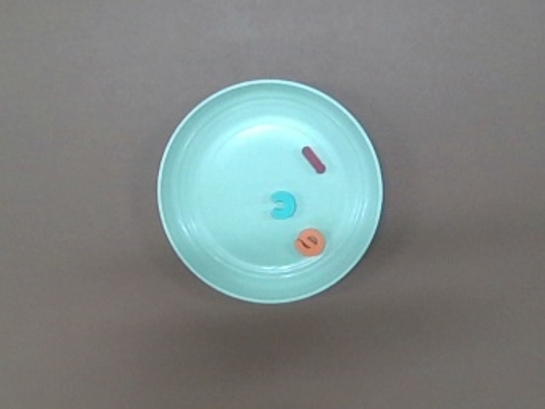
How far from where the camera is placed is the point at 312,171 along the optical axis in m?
0.554

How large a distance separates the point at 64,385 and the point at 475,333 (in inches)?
15.78

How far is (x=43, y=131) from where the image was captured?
56.5cm

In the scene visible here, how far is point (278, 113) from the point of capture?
1.792 feet

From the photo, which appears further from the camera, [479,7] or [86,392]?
[86,392]

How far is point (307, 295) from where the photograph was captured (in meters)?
0.551

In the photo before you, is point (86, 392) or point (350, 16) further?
point (86, 392)

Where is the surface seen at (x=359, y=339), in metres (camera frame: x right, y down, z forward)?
(0.082, 0.128, 0.582)

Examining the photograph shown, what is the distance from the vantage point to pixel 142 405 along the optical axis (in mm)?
601

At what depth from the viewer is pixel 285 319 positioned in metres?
0.582

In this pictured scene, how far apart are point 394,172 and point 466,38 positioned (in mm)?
131

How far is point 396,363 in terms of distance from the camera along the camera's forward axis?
0.584 m

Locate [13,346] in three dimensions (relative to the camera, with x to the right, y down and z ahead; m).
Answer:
(-0.255, 0.139, 0.597)

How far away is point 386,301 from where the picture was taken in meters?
0.576

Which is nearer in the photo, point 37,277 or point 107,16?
point 107,16

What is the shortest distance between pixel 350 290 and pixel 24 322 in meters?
0.317

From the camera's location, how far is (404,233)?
56.6 cm

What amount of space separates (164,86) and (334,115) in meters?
0.155

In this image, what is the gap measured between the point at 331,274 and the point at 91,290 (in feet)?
0.753

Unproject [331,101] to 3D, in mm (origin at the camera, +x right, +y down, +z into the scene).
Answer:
(50, -87, 524)

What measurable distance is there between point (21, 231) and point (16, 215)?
0.016m
